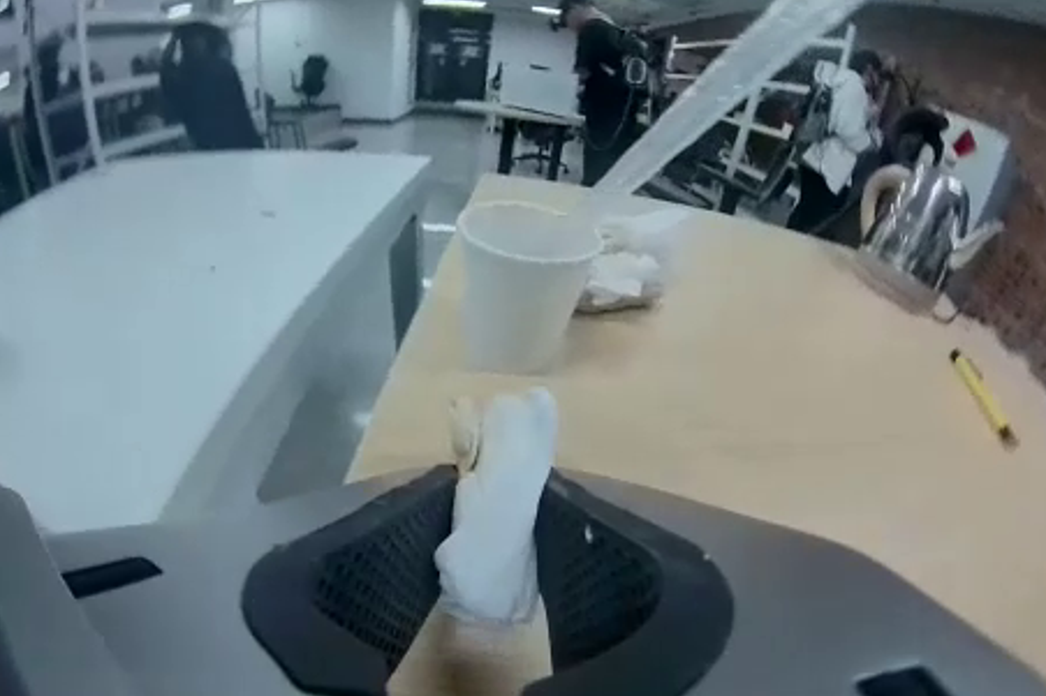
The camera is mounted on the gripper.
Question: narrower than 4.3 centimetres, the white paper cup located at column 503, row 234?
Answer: no

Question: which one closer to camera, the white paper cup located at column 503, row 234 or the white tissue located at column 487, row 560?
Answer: the white tissue

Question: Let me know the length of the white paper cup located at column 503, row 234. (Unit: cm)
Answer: approx. 9.5 centimetres

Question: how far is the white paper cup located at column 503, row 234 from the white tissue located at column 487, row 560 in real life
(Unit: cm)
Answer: approx. 15.7 centimetres

